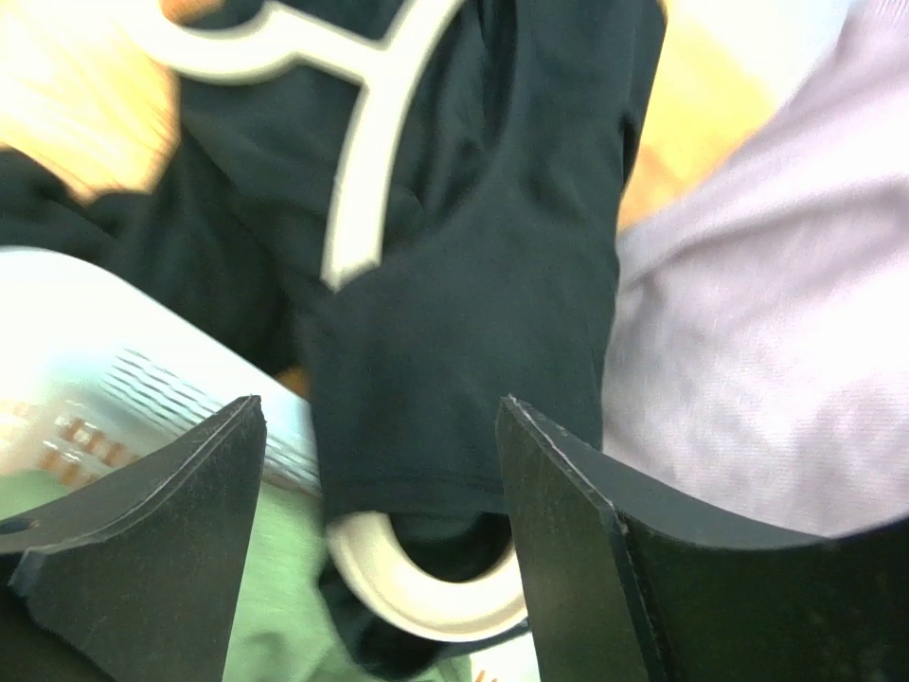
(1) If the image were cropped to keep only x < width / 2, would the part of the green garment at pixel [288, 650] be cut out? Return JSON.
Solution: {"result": "no"}
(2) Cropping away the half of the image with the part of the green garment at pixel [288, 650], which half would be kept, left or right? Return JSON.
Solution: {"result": "right"}
